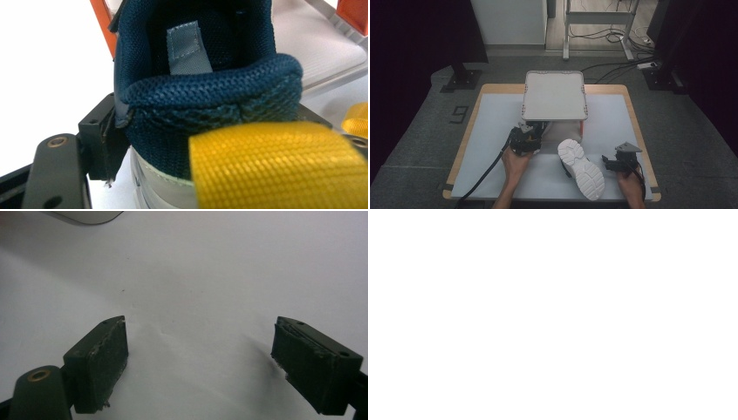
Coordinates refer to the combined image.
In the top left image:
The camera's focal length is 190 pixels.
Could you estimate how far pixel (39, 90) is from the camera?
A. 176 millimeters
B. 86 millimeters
A
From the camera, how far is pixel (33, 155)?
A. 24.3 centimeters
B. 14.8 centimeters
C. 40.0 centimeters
B
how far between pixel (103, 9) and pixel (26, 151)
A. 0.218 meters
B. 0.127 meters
B
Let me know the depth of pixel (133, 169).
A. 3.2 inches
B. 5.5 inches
B
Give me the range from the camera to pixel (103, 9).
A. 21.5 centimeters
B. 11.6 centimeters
B
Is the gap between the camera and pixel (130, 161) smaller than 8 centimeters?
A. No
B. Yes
A
